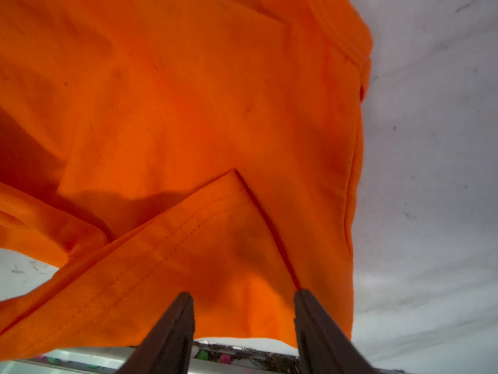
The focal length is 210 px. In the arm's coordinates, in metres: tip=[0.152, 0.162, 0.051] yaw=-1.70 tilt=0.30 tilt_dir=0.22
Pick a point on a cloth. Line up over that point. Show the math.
Cloth: at (155, 129)
Where the gripper would land: (249, 259)
Offset right in the picture ~ -0.052 m
Offset up in the picture ~ 0.073 m
Picture right, in the arm's axes = (cos(yaw), sin(yaw)) = (cos(-1.70), sin(-1.70)) = (-0.129, -0.992)
Picture up, in the arm's axes = (-sin(yaw), cos(yaw)) = (0.992, -0.129)
Move = offset right * picture right + offset up * picture up = -0.052 * (-0.129, -0.992) + 0.073 * (0.992, -0.129) = (0.079, 0.042) m
Goal = tip + move = (0.152, 0.162) + (0.079, 0.042) = (0.231, 0.204) m
Length of the move = sqrt(0.079**2 + 0.042**2) = 0.089 m
Lined up before moving (within 0.02 m)? 0.089 >= 0.02, so no
